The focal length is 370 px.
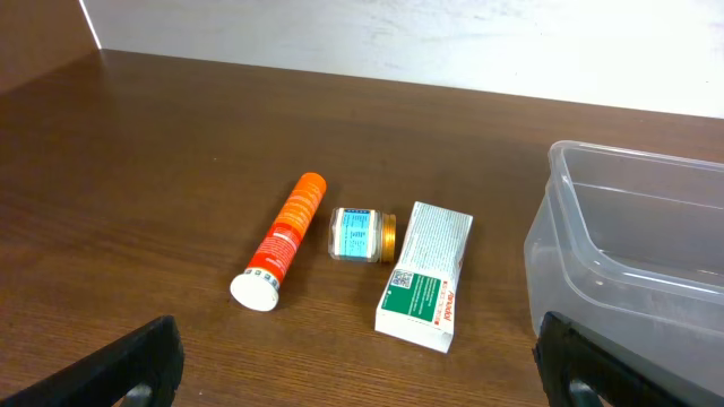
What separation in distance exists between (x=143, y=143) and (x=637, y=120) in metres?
0.671

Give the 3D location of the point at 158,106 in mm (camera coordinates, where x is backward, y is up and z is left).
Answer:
(-489, 131, 274)

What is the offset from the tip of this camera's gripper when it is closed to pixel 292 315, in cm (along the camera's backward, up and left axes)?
(-17.1, -4.7, 5.0)

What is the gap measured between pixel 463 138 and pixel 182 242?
1.130 ft

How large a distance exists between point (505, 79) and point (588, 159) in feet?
1.082

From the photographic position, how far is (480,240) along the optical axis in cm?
33.5

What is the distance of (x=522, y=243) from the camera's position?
33.5 cm

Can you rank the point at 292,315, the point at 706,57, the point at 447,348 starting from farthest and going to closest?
the point at 706,57, the point at 292,315, the point at 447,348

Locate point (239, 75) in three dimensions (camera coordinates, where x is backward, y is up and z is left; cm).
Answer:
(-57.8, 20.4, 19.6)

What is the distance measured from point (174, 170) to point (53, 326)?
0.605ft

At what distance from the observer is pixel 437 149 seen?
17.59 inches

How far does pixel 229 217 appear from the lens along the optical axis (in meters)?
0.339

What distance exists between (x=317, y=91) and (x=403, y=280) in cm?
38.3

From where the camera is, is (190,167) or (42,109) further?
(42,109)

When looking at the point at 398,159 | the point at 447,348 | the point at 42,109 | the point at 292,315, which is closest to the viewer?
the point at 447,348

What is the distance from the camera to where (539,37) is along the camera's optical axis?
0.521 metres

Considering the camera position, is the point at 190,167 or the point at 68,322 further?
the point at 190,167

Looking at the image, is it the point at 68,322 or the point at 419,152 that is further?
the point at 419,152

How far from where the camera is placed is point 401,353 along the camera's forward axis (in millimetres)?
249

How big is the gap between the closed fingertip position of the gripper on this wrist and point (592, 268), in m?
0.155

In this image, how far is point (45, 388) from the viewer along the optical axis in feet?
0.200

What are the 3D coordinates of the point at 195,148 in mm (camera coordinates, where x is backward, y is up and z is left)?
(-420, 64, 193)

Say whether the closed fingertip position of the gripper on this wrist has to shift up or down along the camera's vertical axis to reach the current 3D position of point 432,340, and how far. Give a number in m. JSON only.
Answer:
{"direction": "down", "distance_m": 0.057}

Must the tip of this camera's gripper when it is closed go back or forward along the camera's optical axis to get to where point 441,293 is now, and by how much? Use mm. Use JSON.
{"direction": "forward", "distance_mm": 154}

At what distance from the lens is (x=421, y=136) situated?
0.468 metres

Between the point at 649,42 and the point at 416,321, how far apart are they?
0.540 meters

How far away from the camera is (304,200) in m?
0.321
